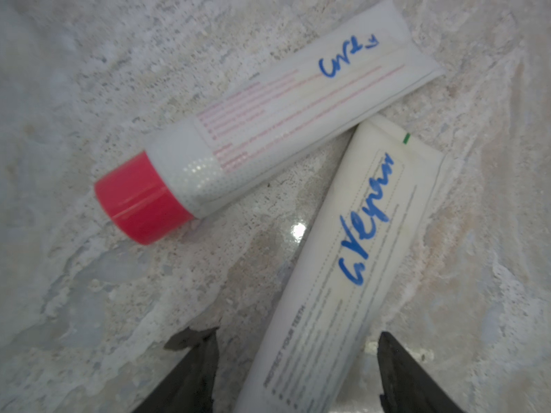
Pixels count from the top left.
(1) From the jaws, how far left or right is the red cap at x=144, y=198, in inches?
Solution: left 2 inches
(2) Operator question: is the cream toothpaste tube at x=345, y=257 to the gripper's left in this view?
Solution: no
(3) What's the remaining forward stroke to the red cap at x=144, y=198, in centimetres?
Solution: 1 centimetre
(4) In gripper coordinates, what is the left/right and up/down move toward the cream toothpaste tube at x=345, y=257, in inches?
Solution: right 1 inch / up 1 inch
